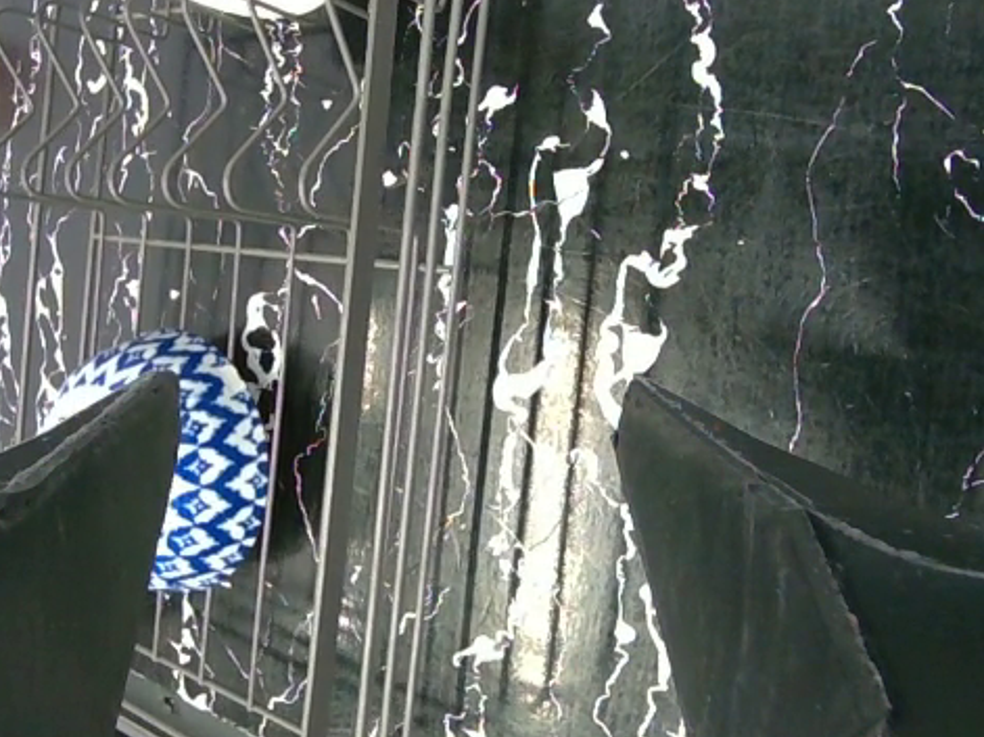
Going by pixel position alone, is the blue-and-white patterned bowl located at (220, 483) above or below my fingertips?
In the photo, the blue-and-white patterned bowl located at (220, 483) is below the fingertips.
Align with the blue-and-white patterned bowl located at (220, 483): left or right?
Easy: left.
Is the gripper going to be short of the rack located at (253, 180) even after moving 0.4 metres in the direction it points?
no
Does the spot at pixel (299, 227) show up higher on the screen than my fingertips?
Yes.
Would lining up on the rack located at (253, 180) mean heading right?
no
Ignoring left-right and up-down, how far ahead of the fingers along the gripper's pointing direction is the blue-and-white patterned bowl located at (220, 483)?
Roughly 0.070 metres.
